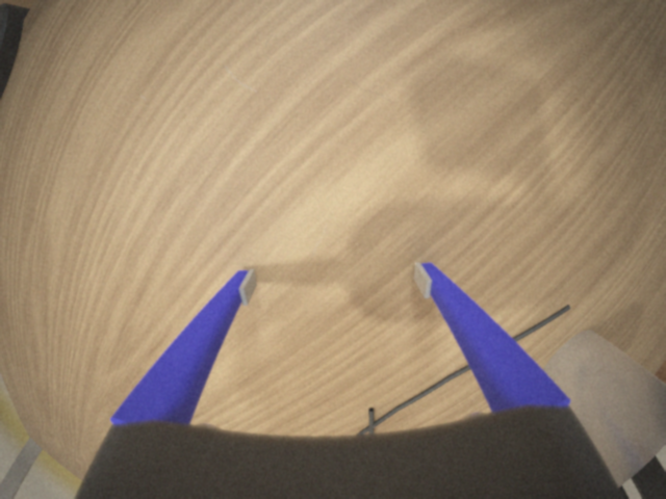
depth at the surface at (329,393): 14.2 cm.
the cup near (589,390) range from camera: 9.6 cm.
the cup near (589,390) → the surface at (329,393) length: 16.2 cm.
measured depth of the surface at (503,106): 8.8 cm.
lens-to-surface at (219,20) distance: 7.5 cm.
the surface at (505,41) depth value: 7.6 cm.
d(the surface at (228,68), the surface at (505,41)): 11.5 cm.
depth to the surface at (228,68): 8.3 cm.
